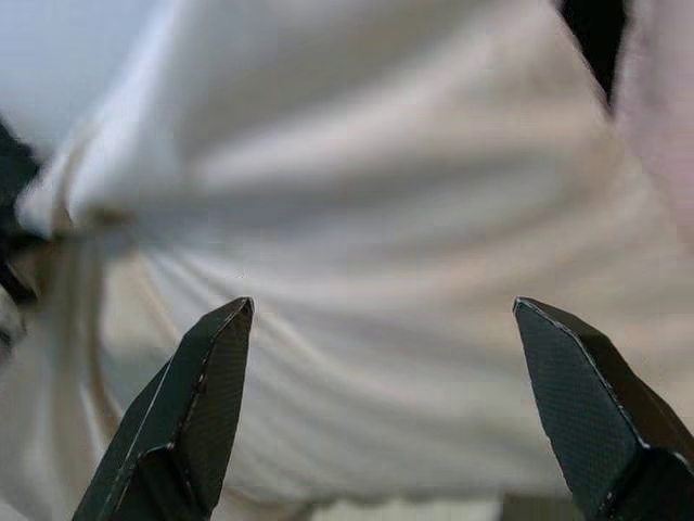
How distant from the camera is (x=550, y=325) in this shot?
0.306 ft

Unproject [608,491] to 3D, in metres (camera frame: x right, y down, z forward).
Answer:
(0.043, 0.039, 0.072)

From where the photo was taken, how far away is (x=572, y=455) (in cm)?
8.4

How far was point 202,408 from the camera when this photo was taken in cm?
7.5

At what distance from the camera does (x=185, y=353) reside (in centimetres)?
8.2

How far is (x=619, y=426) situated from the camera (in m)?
0.070

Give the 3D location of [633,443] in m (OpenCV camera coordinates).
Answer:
(0.043, 0.029, 0.066)

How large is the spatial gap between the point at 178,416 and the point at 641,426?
2.82 inches

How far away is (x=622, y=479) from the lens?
69 mm

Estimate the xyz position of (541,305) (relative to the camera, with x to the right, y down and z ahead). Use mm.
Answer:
(45, 12, 102)

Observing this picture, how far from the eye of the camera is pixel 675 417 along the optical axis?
0.228 feet

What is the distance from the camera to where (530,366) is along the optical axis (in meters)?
0.103

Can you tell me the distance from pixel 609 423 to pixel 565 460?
0.018 meters

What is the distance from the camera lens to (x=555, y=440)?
9.0 cm
